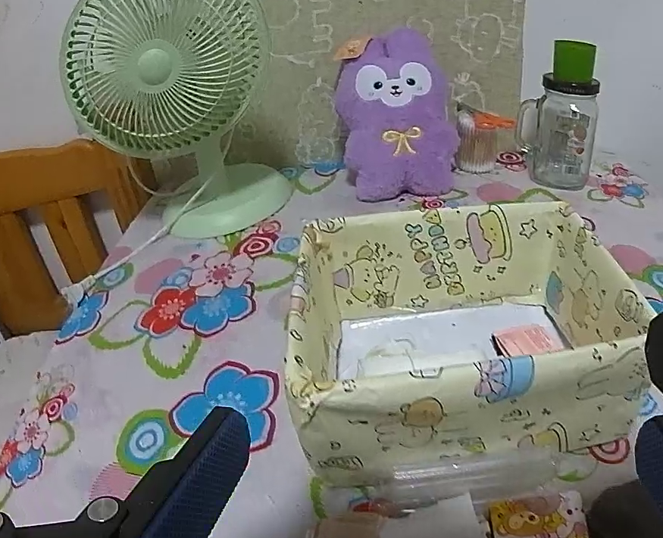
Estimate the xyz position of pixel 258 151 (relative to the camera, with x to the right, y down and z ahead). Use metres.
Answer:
(-0.111, -0.170, 0.668)

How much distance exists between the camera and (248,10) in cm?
38.7

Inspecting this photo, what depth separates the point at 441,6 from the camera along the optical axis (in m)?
0.535

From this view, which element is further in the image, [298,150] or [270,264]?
[298,150]

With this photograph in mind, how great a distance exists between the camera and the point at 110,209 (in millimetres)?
712

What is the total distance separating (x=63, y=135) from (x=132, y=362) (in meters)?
0.474

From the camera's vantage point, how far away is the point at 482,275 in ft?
1.103

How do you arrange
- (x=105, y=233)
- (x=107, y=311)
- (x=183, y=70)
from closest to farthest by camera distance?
(x=183, y=70) → (x=107, y=311) → (x=105, y=233)

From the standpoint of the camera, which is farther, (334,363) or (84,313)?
(84,313)

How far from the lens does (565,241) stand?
30.1cm

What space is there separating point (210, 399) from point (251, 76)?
30.0 centimetres

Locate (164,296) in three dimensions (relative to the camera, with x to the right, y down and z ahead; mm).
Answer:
(-171, 26, 450)

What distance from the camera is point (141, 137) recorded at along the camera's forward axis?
431 mm

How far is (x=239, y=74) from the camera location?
1.383 ft

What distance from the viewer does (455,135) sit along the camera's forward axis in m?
0.540

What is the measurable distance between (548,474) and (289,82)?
570 millimetres

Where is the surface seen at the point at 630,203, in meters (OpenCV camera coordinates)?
(0.361, -0.085, 0.481)

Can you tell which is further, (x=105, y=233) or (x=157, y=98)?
(x=105, y=233)

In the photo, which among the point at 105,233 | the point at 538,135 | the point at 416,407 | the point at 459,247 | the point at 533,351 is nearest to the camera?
the point at 416,407

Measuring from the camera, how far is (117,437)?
312 millimetres

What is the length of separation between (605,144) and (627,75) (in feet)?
0.398

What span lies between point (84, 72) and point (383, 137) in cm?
34.0

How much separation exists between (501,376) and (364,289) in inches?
6.45
